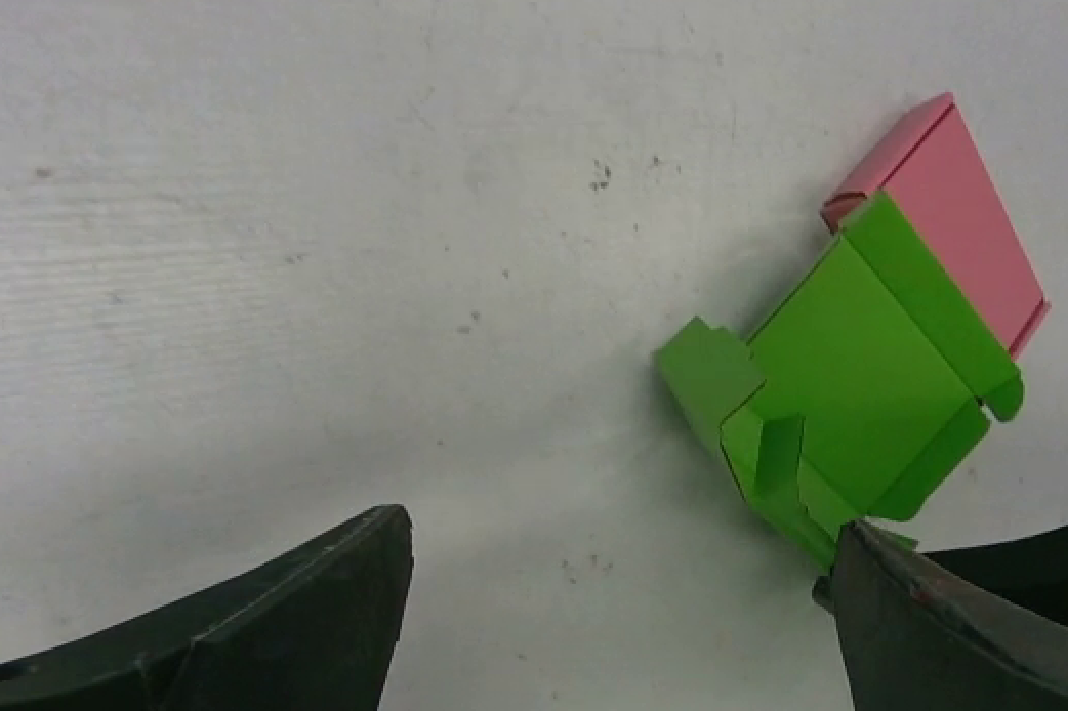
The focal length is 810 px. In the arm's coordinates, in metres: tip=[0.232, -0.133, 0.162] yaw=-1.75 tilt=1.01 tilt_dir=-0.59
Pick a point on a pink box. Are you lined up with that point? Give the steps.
Pink box: pixel (925, 162)
Going straight down, the gripper lands at: (402, 487)
Gap right in the image ≈ 0.231 m
Gap up in the image ≈ 0.146 m
Image right, in the arm's axes = (cos(yaw), sin(yaw)) = (cos(-1.75), sin(-1.75)) = (-0.178, -0.984)
Image up, in the arm's axes = (-sin(yaw), cos(yaw)) = (0.984, -0.178)
Move = gap right * image right + gap up * image up = 0.231 * (-0.178, -0.984) + 0.146 * (0.984, -0.178) = (0.103, -0.253) m
Goal = tip + move = (0.232, -0.133) + (0.103, -0.253) = (0.335, -0.386) m
Distance to move = sqrt(0.103^2 + (-0.253)^2) = 0.273 m
Lined up (within 0.02 m)? 0.273 >= 0.02, so no
